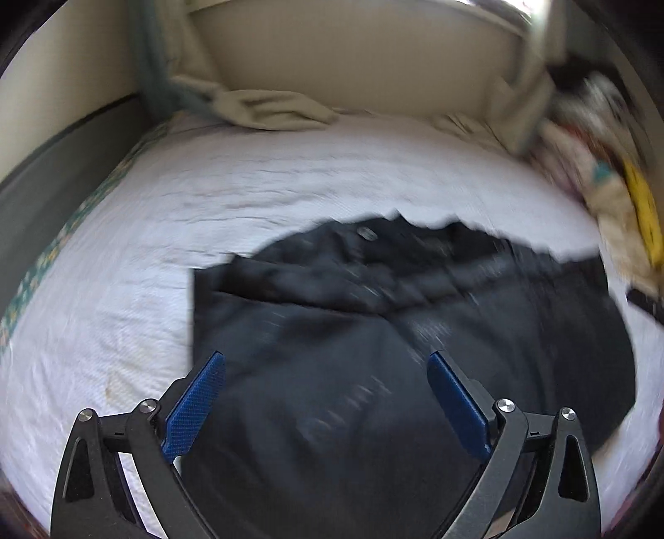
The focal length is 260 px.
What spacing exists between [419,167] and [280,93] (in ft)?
1.58

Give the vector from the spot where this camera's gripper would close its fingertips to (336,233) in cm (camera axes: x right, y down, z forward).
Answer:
(1.4, -8.7, 14.1)

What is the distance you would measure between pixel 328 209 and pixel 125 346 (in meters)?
0.34

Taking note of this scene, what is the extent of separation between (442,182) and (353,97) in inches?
19.94

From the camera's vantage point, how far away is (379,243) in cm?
28.1

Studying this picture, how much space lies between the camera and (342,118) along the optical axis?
66.8cm

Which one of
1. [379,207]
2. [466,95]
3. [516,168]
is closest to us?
[379,207]

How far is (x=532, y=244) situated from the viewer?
1.089 feet

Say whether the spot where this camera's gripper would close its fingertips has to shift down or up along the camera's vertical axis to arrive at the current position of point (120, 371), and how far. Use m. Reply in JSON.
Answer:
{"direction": "down", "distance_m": 0.066}

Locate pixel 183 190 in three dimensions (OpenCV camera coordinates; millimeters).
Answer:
(-278, -180, 428)

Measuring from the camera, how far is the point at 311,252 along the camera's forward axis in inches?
9.81

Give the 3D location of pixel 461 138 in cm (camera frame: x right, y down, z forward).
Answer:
(43.9, -46.0, 63.7)

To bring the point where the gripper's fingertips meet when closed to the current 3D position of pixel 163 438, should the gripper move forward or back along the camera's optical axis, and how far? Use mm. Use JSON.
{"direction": "back", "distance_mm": 77}

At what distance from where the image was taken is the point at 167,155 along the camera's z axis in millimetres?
551

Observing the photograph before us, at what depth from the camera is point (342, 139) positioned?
21.61 inches

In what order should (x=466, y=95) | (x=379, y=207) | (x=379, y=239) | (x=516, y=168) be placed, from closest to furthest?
1. (x=379, y=239)
2. (x=379, y=207)
3. (x=516, y=168)
4. (x=466, y=95)

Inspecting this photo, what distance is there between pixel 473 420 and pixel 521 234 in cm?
43.2

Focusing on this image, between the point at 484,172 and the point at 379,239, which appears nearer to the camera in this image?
the point at 379,239

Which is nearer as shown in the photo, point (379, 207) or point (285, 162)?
point (379, 207)

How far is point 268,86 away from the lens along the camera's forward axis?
0.65m

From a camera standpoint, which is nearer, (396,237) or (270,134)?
(396,237)

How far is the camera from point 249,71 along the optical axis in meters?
0.60

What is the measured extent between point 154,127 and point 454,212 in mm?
1012

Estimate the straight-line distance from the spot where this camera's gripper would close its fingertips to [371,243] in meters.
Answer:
0.17

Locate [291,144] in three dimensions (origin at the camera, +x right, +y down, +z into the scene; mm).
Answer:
(-76, -319, 530)

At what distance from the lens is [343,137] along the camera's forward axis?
0.56m

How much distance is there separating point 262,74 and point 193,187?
52.7 cm
